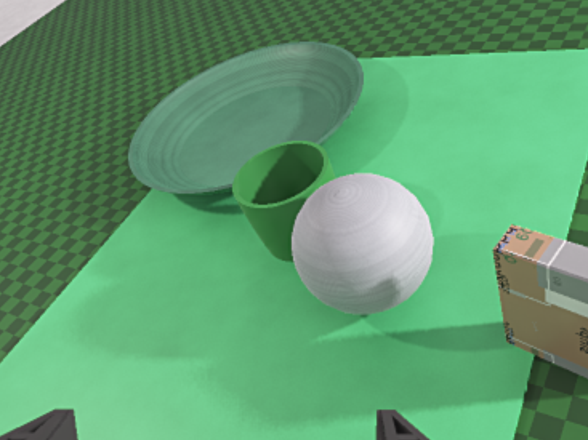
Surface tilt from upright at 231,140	90°
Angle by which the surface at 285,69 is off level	35°
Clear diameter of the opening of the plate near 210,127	0.18 metres
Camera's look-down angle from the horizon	39°
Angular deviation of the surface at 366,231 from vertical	52°
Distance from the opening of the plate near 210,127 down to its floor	0.02 metres
